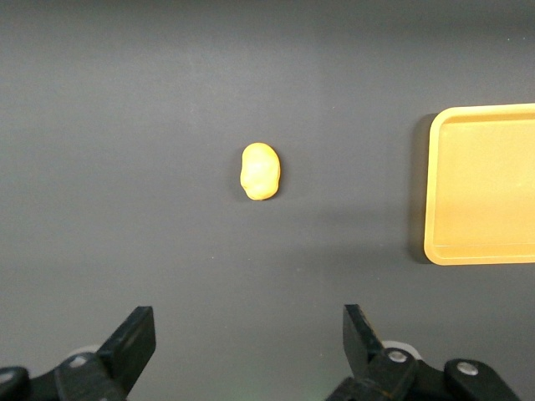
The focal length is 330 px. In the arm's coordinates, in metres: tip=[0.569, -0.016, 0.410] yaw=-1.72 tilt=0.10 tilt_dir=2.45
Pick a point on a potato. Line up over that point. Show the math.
Potato: pixel (259, 170)
Where the gripper would land: (276, 197)
Error right in the image ≈ -0.025 m
Error up in the image ≈ 0.052 m
Image right, in the arm's axes = (cos(yaw), sin(yaw)) = (cos(-1.72), sin(-1.72)) = (-0.149, -0.989)
Image up, in the arm's axes = (-sin(yaw), cos(yaw)) = (0.989, -0.149)
Move = error right × image right + error up × image up = -0.025 × (-0.149, -0.989) + 0.052 × (0.989, -0.149) = (0.055, 0.017) m
Goal = tip + move = (0.569, -0.016) + (0.055, 0.017) = (0.624, 0.001) m
Length of the move = √(0.055² + 0.017²) = 0.058 m
Lined up before the move (within 0.02 m)? 0.058 ≥ 0.02, so no
